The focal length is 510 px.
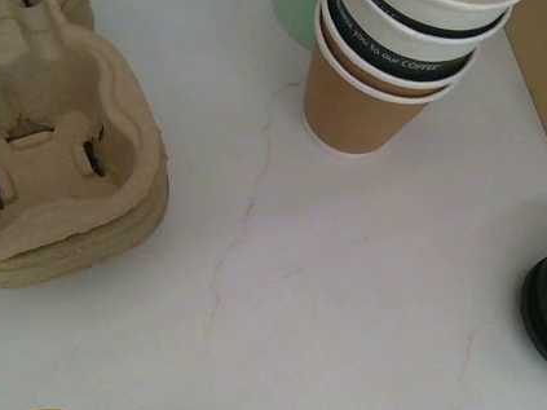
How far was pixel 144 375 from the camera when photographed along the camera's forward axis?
0.909 feet

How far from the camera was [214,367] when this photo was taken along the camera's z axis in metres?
0.284

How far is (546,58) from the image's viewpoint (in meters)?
0.381

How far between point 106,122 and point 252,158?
0.116 m

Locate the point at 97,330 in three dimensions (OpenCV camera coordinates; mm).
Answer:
(-96, 69, 283)

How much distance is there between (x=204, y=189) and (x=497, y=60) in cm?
26.5

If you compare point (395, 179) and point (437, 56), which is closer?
point (437, 56)

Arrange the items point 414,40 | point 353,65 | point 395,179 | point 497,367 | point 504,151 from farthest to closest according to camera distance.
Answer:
point 504,151
point 395,179
point 497,367
point 353,65
point 414,40

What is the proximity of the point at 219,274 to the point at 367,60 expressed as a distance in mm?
147

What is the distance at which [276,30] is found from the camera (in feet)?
1.249

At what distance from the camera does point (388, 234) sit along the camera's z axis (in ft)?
1.093

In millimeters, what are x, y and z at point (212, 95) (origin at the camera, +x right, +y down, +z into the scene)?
(-40, -73, 351)

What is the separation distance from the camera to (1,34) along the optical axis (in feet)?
0.794

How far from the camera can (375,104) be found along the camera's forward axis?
272 mm

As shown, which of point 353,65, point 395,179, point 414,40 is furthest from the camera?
point 395,179

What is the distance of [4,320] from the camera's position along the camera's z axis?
27.8 cm

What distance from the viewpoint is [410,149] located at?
36.2 cm

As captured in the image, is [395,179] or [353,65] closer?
[353,65]

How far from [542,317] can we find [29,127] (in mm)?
309

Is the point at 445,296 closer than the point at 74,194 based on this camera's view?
No

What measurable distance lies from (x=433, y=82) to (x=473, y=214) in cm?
13.4

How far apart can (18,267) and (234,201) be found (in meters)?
0.137

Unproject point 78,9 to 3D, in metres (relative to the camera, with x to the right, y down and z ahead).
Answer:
(-0.097, -0.097, 0.271)
